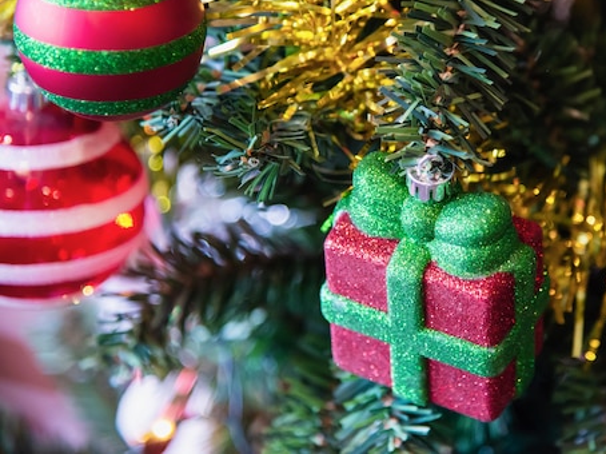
[request] Please report the distance between the lens and the green glitter ribbon at (457, 254).
a. 431 mm b. 234 mm c. 1468 mm d. 796 mm
[reply] a
[request] Depth comparison between the red glitter gift box ornament at (433, 291) and pixel (222, 250): which is farther?
a. the red glitter gift box ornament at (433, 291) b. pixel (222, 250)
[reply] b
[request] Depth reading at the red and green striped bauble at (110, 28)?
a. 635 mm b. 422 mm
[reply] b
[request] Give me the direct distance from the red glitter gift box ornament at (433, 291) to the red and green striped bauble at (110, 28).
a. 204 mm b. 120 mm
[reply] b
[request] does pixel (529, 142) sit further than 700 mm away from the lens
a. Yes b. No
[reply] b
[request] What's the camera depth reading for pixel (455, 358)?
a. 844 mm b. 235 mm c. 445 mm
[reply] c
[request] Along the viewing direction, how far away is pixel (115, 159)?
a. 508 mm b. 1010 mm
[reply] a
